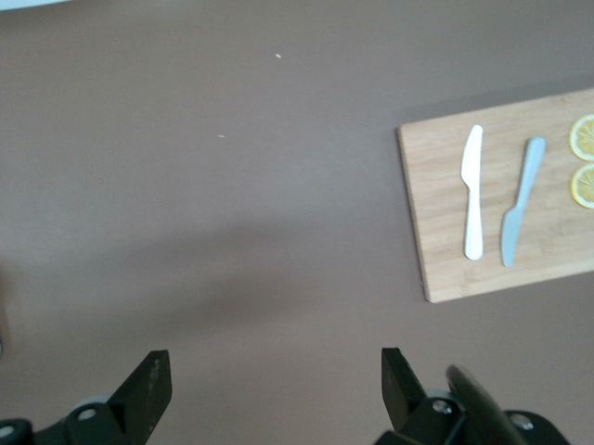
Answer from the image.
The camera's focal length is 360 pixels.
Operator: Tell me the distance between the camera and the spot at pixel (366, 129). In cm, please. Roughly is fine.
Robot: 47
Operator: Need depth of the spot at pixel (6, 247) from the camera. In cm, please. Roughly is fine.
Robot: 46
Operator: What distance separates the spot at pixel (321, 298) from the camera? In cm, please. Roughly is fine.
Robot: 48
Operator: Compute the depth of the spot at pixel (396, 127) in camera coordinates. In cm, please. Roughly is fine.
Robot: 47
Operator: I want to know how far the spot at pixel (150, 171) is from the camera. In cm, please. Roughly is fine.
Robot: 46
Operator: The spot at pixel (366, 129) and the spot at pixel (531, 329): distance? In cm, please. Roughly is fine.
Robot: 36
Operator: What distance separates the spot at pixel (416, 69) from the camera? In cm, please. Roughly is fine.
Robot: 47
